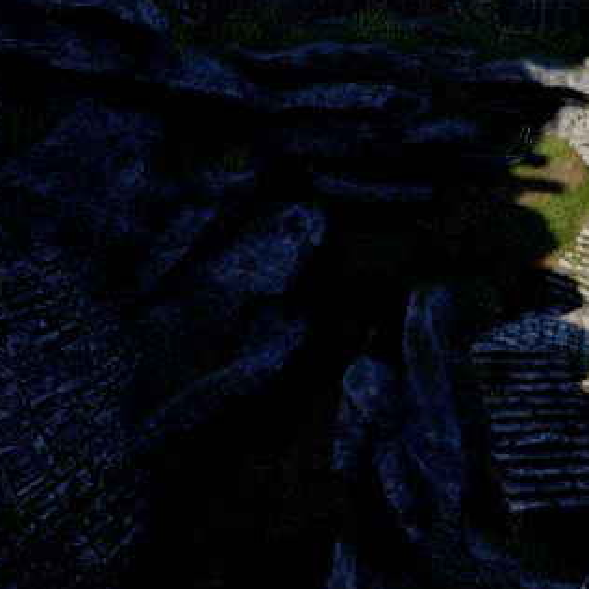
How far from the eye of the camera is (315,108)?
1483 cm

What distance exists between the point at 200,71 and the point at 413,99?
561 centimetres

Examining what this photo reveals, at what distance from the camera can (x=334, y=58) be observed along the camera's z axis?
1539 cm

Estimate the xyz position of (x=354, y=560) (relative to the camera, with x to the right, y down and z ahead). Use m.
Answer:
(1.34, 5.79, 12.29)

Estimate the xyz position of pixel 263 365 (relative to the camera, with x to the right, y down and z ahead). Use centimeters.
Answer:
(-63, 173, 1400)

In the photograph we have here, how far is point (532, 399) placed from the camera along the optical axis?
12.4 metres

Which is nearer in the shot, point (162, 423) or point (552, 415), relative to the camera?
point (552, 415)

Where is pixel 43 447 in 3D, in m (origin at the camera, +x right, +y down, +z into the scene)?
(-4.72, 3.01, 11.90)

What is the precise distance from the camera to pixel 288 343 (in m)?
14.3

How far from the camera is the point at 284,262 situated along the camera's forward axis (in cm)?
1404

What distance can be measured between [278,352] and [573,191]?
34.5 feet

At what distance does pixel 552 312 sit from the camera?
49.4ft

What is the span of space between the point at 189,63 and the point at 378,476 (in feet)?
32.8

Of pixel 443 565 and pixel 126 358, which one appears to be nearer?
pixel 443 565

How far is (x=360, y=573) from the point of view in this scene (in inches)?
498

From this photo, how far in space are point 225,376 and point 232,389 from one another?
405mm

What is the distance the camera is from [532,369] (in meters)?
13.0

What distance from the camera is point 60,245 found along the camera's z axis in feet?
40.8

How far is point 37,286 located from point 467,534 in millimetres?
9650

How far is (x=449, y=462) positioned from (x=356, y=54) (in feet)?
34.2
